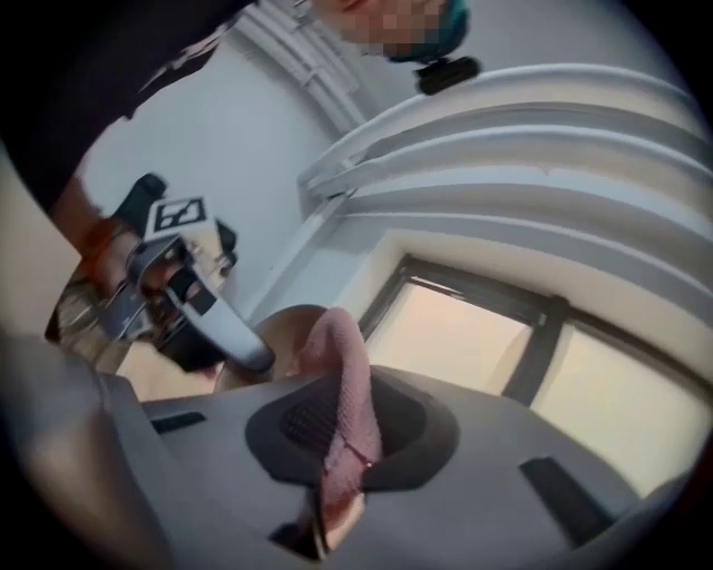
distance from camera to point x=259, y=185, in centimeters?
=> Approx. 131.7 cm
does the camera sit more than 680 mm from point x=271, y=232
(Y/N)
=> Y
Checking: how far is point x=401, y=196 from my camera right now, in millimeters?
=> Approx. 993 mm
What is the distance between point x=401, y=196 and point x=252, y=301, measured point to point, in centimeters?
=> Approx. 139.5 cm
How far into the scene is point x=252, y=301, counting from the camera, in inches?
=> Approx. 50.8 in
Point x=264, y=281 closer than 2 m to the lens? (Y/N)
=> Y
